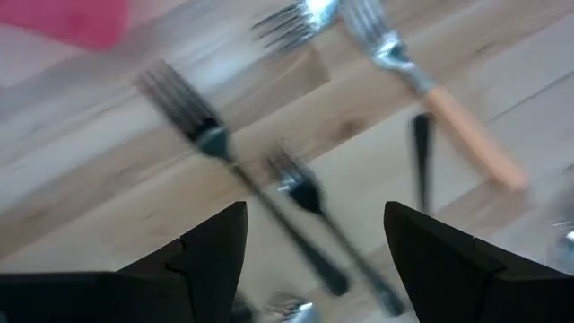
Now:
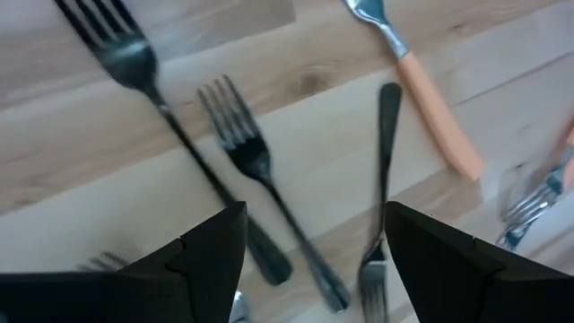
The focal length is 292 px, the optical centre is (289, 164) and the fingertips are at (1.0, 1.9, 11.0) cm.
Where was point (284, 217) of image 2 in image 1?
[338, 239]
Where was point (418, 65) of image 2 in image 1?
[446, 92]
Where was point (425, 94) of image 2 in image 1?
[453, 118]
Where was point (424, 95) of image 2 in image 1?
[453, 119]
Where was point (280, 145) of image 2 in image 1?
[331, 182]
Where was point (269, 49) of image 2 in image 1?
[311, 107]
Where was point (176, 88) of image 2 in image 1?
[245, 150]
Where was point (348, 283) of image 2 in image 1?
[400, 292]
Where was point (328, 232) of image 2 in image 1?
[381, 248]
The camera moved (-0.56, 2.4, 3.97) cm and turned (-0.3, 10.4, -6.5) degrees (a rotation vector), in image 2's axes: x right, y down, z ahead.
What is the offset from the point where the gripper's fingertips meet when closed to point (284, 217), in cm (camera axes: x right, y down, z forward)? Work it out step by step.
Match in image 1: (338, 239)
Lens distortion: small
Corrected for the turn = (338, 239) rotated by (0.3, -10.4, 6.5) degrees = (276, 239)
Shift in y = 239 - 217 = 22 px
Pixels from centre = 239 - 164 = 75 px
Depth = (focal length · move down - pixels from centre · move ahead) / shift = (292 · 2.4 - 75 · 3.97) / 22 = (700.8 - 297.75) / 22 = 403.05 / 22 = 18.3 cm
Right of the camera = (x - centre x) · depth / focal length = (284 - 289) · 18.3 / 292 = -0.3 cm
Down from the camera = (y - centre y) · depth / focal length = (217 - 164) · 18.3 / 292 = 3.3 cm
From the fingertips = (right, down, depth) - fingertips = (-0.3, 3.3, 18.3) - (1.0, 1.9, 11.0) = (-1.3, 1.4, 7.3) cm
Between the fingers? no
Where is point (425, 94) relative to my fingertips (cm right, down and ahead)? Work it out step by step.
Match in image 1: (453, 118)
Lens distortion: small
Corrected for the turn = (453, 118) rotated by (0.3, -10.4, 6.5) degrees = (393, 135)
Shift in y = 135 - 94 = 41 px
Pixels from centre = 135 - 164 = -29 px
Depth = (focal length · move down - pixels from centre · move ahead) / shift = (292 · 2.4 - (-29) · 3.97) / 41 = (700.8 - (-115.13)) / 41 = 815.93 / 41 = 19.9 cm
Right of the camera = (x - centre x) · depth / focal length = (425 - 289) · 19.9 / 292 = 9.3 cm
Down from the camera = (y - centre y) · depth / focal length = (94 - 164) · 19.9 / 292 = -4.8 cm
From the fingertips = (right, down, depth) - fingertips = (9.3, -4.8, 19.9) - (1.0, 1.9, 11.0) = (8.3, -6.7, 8.9) cm
Between the fingers? no
